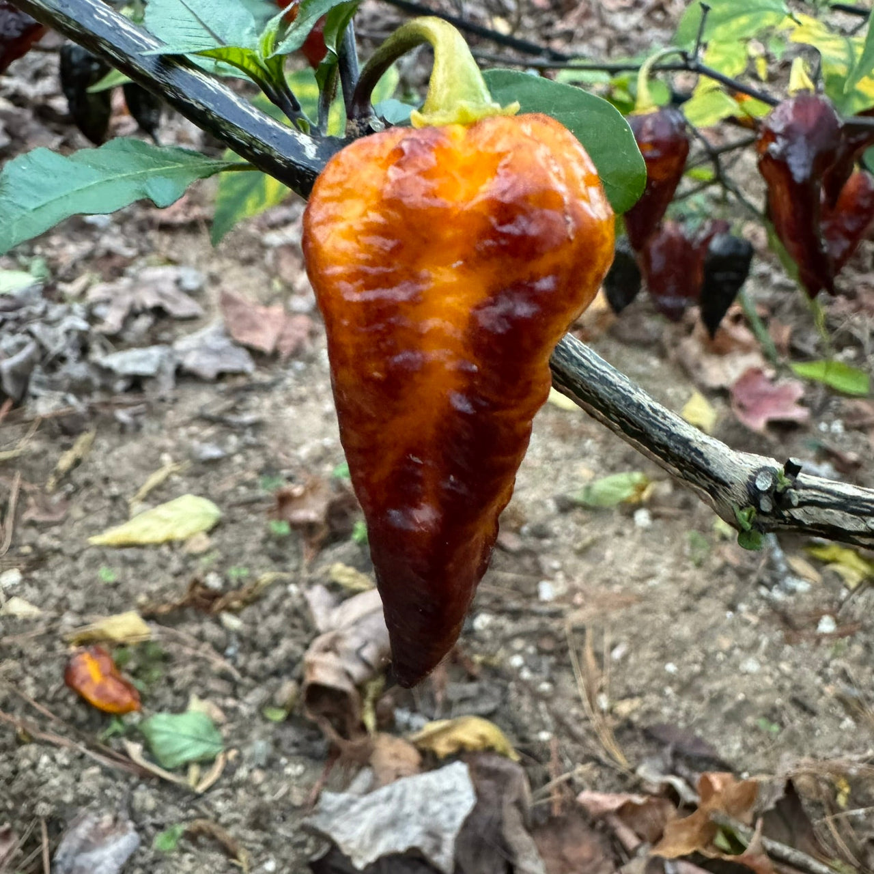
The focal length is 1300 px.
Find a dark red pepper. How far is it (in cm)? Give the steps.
Pixel: (801, 181)
Opposite edges: (796, 97), (812, 296)
Size in the image = √((812 - 796)² + (296 - 97)²) = 200 px
Real size ≈ 4.8 cm
Distance = focal length × real size / size in the image = 1300 × 4.8 / 200 = 31.2 cm
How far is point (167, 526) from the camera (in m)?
0.388
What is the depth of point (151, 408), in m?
0.445
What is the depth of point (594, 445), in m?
0.454
